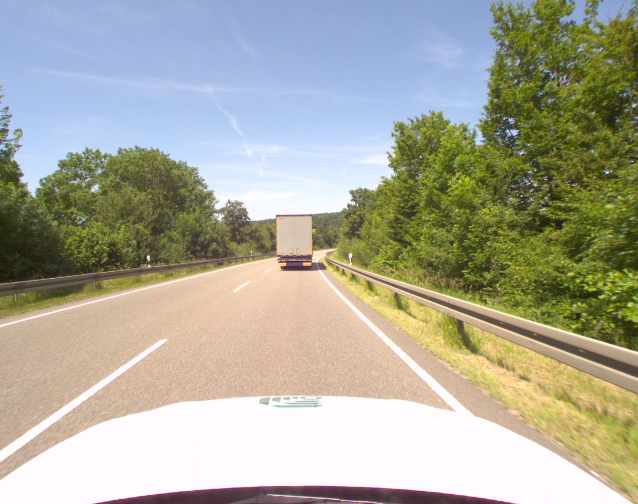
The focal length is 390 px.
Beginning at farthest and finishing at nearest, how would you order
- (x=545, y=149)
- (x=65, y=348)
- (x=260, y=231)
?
(x=260, y=231)
(x=545, y=149)
(x=65, y=348)

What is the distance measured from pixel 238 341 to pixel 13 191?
14.3m

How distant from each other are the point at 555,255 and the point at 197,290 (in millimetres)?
11313

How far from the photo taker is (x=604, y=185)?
24.5 feet

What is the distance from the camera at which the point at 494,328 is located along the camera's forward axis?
502 cm

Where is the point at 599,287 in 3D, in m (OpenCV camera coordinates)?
(3.62, 0.46, 5.47)

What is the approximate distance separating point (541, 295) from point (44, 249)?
687 inches

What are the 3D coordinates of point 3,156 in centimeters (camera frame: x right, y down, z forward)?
(-1037, -310, 1194)

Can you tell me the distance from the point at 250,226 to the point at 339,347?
71783 millimetres

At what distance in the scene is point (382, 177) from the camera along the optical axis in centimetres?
2636

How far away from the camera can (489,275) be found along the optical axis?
11.3m

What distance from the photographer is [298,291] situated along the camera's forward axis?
14361 millimetres

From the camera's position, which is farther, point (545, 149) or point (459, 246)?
point (459, 246)

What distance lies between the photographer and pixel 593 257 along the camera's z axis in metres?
7.16

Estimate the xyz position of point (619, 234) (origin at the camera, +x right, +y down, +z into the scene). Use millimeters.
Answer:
(4768, -284, 6756)

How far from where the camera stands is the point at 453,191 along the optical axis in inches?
590

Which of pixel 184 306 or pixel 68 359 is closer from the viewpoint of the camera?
pixel 68 359

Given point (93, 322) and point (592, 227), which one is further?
point (93, 322)

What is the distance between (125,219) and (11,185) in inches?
434

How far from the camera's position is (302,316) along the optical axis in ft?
29.7

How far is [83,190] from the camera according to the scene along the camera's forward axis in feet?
116

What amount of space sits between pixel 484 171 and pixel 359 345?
403 inches

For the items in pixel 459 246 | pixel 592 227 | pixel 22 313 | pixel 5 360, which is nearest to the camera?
pixel 5 360
